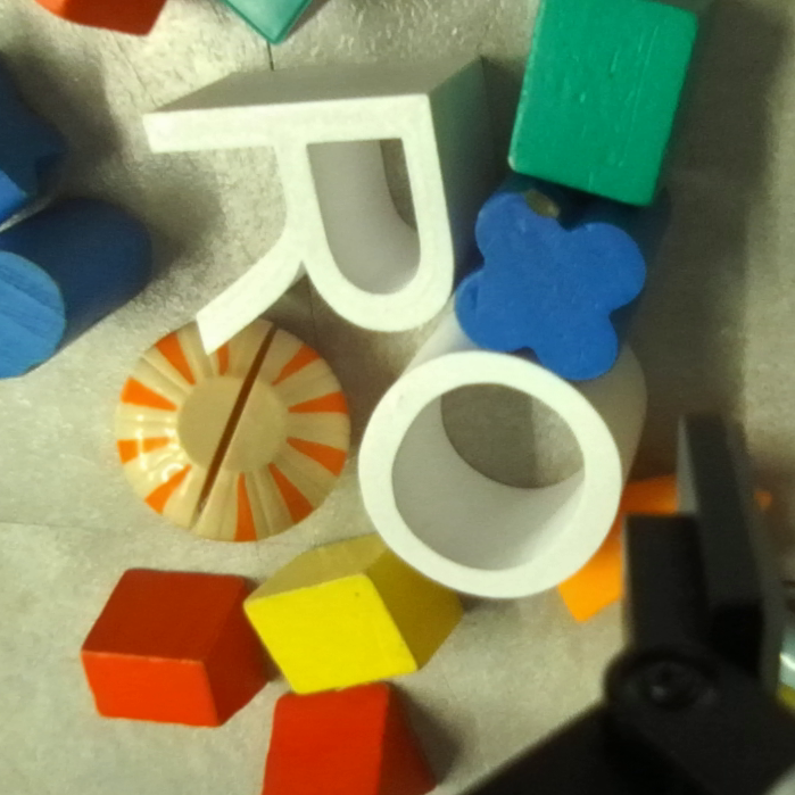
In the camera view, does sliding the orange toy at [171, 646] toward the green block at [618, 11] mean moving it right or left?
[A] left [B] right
[B] right
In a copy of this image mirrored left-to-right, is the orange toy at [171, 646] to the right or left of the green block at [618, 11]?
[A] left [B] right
[B] right
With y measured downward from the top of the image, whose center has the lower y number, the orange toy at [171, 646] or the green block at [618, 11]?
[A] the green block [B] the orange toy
[A] the green block
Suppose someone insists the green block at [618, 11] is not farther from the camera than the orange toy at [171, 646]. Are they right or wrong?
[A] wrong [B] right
[B] right
